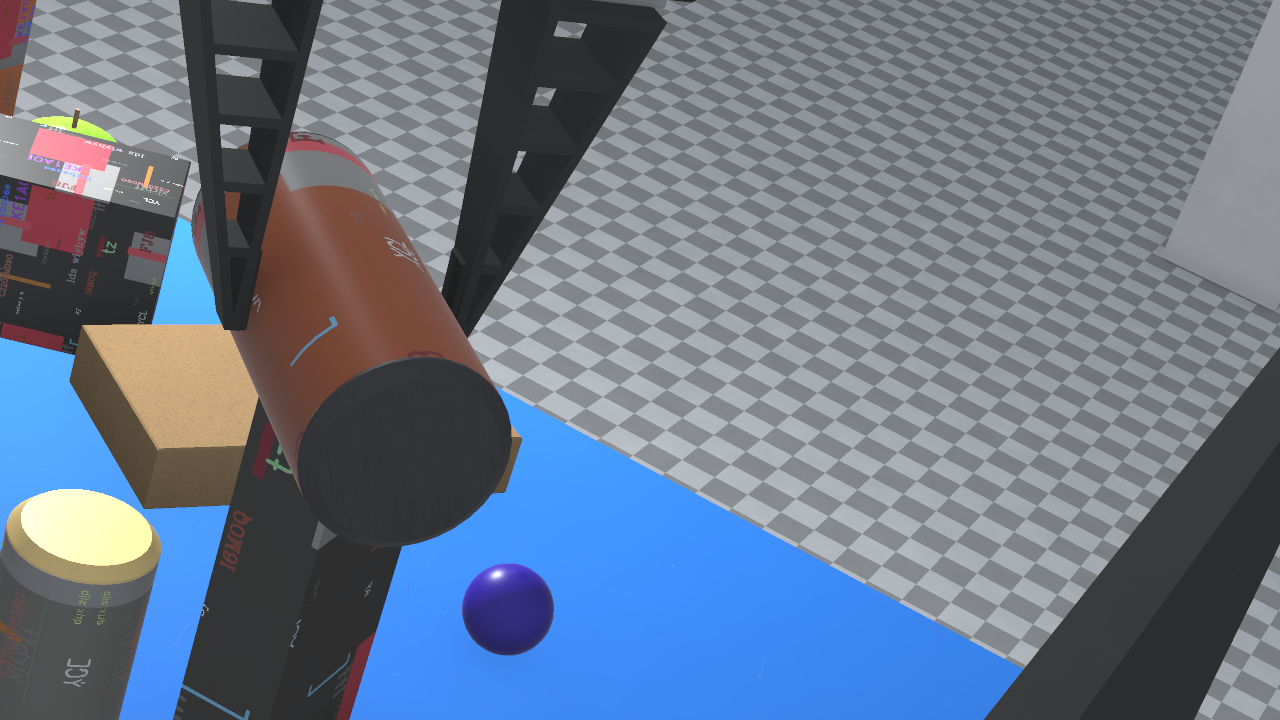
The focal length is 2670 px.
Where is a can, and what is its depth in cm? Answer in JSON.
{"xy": [363, 358], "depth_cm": 63.0}
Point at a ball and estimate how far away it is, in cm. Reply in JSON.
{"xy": [508, 609], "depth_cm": 113.6}
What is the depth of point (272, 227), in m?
0.689
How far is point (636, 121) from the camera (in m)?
3.488
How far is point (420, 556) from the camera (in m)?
1.208
